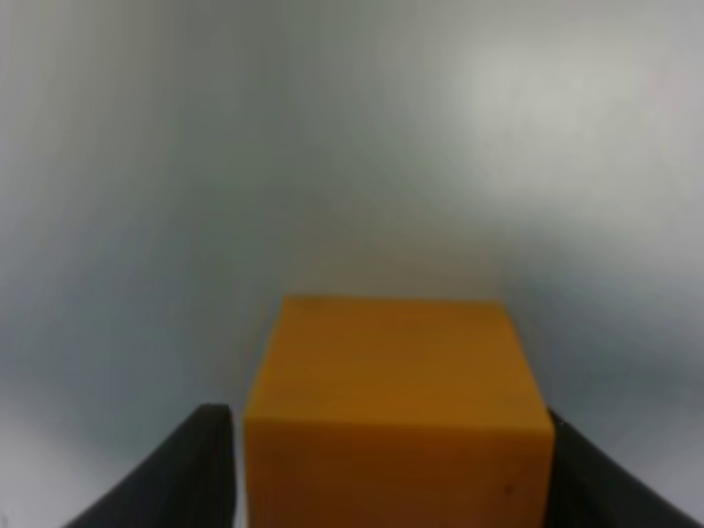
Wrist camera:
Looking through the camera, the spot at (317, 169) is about 12.3 cm away.
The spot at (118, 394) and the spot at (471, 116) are 9.5 cm apart.
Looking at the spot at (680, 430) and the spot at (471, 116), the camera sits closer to the spot at (471, 116).
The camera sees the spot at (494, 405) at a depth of 10.0 cm.
